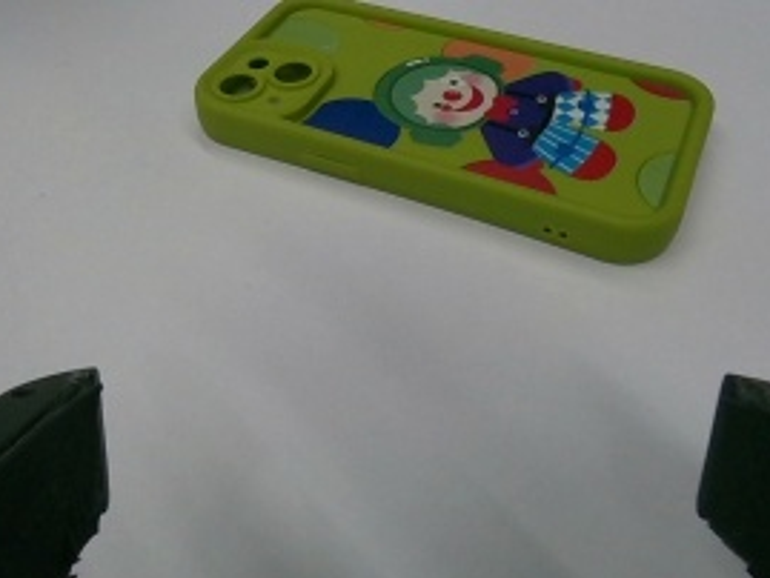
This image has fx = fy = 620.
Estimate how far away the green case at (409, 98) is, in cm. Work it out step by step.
True size ~ 14.9 cm
Endpoints: (232, 47), (691, 181)
Size in the image = sqrt((691 - 232)**2 + (181 - 47)**2) = 478 px
Depth = focal length * true size / size in the image = 620 * 14.9 / 478 = 19.3 cm
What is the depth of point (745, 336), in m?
0.15
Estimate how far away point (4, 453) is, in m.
0.07
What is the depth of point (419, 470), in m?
0.14
